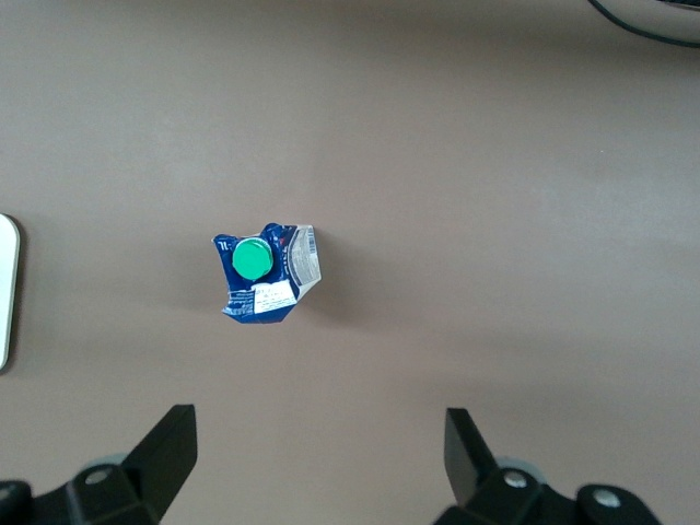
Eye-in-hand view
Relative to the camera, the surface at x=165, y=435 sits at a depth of 12.6 cm.
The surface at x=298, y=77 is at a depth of 52.4 cm.
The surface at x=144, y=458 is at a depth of 11.5 cm.
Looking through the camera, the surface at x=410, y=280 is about 54.1 cm away.
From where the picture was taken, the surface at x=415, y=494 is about 56.3 cm away.
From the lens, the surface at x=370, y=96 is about 52.4 cm away.
